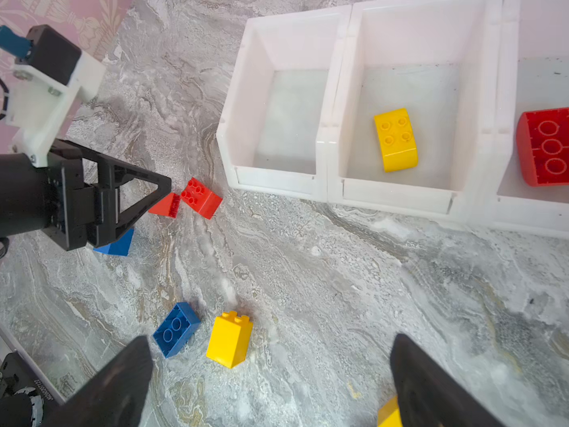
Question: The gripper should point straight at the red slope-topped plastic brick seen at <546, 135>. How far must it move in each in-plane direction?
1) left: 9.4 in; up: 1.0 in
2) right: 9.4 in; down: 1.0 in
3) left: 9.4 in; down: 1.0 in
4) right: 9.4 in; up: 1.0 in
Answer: 4

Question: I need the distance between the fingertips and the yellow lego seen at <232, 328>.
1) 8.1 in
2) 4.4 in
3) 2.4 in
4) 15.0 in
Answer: 1

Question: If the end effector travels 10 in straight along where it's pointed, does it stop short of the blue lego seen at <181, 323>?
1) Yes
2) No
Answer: 2

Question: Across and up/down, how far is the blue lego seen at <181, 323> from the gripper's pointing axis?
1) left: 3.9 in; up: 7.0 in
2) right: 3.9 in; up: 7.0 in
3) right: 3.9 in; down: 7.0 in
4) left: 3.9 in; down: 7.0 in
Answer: 4

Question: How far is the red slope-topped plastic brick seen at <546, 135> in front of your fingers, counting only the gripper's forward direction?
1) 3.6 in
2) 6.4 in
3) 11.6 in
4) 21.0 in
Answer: 2

